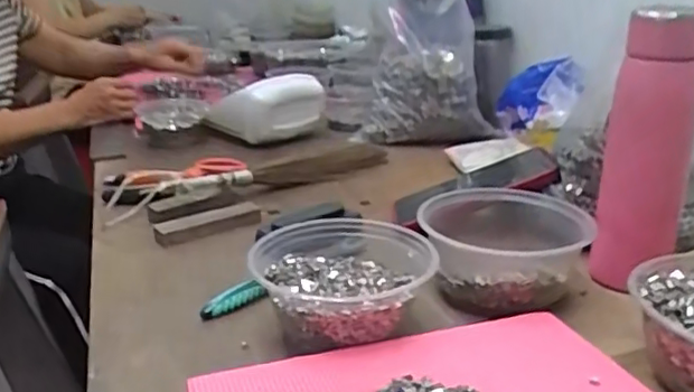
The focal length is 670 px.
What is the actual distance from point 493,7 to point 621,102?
0.58 m

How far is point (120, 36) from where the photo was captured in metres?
2.45

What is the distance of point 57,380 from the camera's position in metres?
0.96

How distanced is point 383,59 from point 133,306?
1.956ft

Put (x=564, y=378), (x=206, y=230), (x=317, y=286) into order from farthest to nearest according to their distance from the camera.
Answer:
1. (x=206, y=230)
2. (x=317, y=286)
3. (x=564, y=378)

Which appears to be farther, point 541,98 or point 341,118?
point 341,118

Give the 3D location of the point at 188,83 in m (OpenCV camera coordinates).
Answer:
(-0.326, -0.231, 1.374)

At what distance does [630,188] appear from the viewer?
551 mm

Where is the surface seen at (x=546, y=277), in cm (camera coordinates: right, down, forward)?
(14.7, 6.0, 49.9)

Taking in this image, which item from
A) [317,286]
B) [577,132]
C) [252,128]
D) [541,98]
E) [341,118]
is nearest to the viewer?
[317,286]

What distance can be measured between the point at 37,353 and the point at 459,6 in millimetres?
801

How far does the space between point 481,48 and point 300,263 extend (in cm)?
62.5

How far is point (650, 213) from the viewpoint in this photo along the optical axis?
1.853 feet

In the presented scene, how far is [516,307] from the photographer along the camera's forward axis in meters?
0.50

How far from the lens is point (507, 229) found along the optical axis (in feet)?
2.30

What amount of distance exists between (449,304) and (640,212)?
179mm

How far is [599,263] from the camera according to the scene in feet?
1.93

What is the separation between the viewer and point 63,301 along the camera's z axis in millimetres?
933

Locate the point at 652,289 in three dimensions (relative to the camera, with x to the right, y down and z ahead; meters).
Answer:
(0.194, 0.060, 0.434)

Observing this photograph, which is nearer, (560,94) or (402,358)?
(402,358)

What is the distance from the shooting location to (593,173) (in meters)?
0.58

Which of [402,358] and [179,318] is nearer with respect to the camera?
[402,358]

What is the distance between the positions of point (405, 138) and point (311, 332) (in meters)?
0.55
